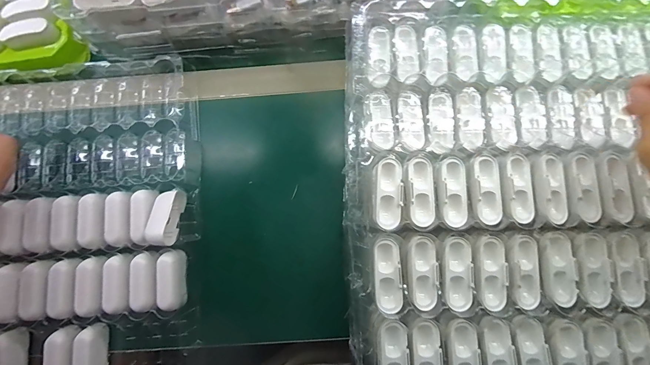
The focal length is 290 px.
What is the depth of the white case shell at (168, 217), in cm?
33.3
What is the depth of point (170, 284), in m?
0.318
